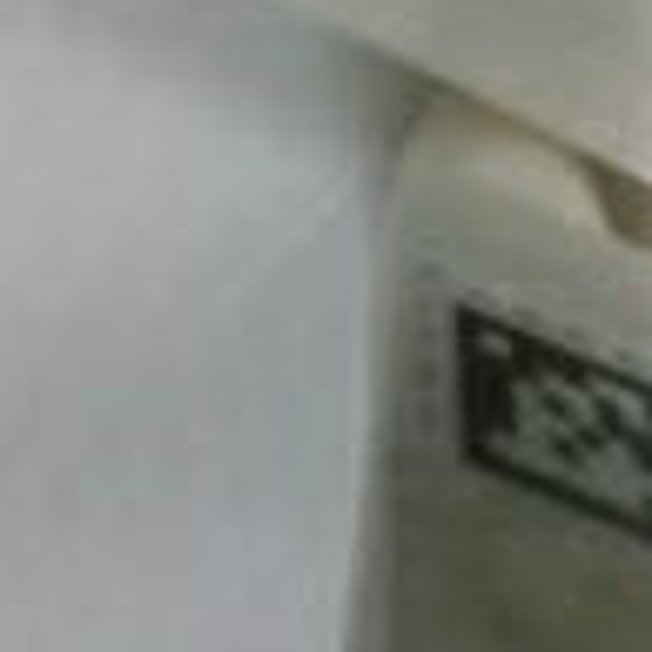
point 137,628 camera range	0.172 m.
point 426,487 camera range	0.077 m.
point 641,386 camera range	0.099 m.
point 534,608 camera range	0.070 m.
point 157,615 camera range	0.171 m.
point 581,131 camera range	0.123 m.
